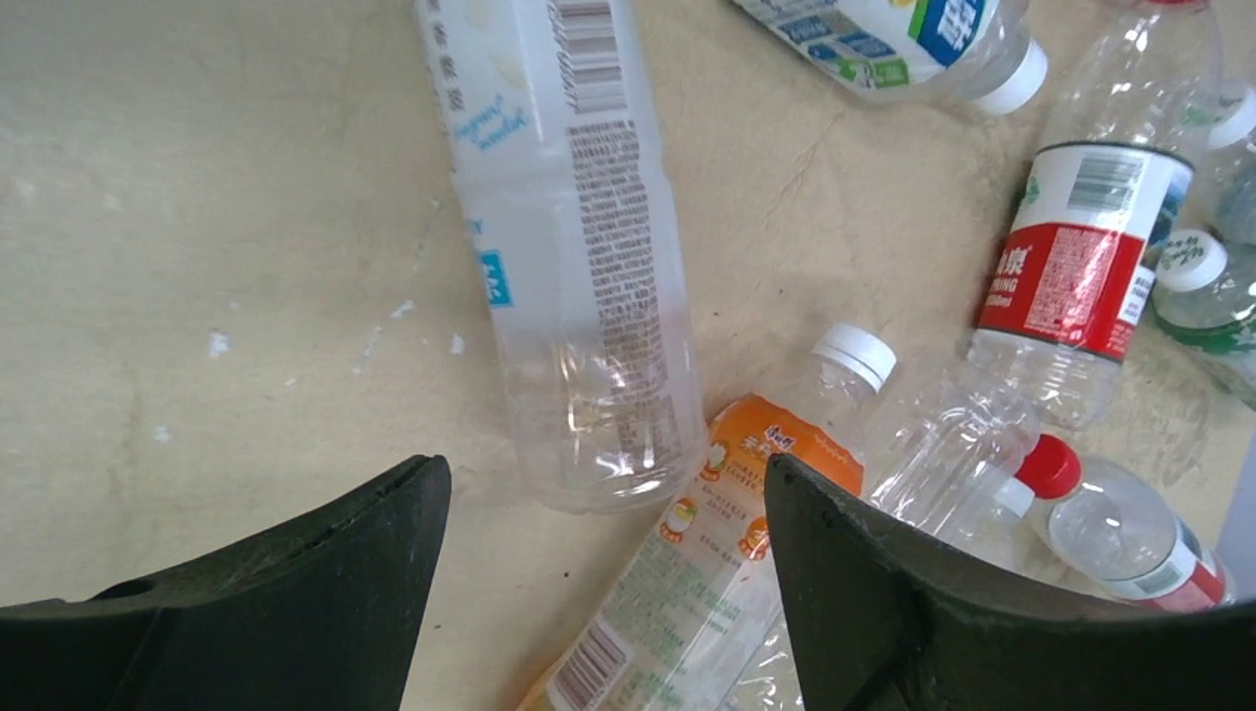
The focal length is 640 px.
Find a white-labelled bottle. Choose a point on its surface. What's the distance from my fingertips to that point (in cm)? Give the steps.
Where the fingertips would meet: at (605, 465), depth ≈ 14.8 cm
White-labelled bottle: at (1105, 522), depth ≈ 35.6 cm
Ahead = object depth - fingertip depth = 35.6 - 14.8 = 20.8 cm
Right of the fingertips ≈ 27.1 cm
Down from the fingertips ≈ 6.6 cm
Straight-line distance = √(ahead² + right² + down²) = √(20.8² + 27.1² + 6.6²) = 34.8 cm
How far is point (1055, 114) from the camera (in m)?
0.306
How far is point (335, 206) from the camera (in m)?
0.196
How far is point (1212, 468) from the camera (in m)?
0.485
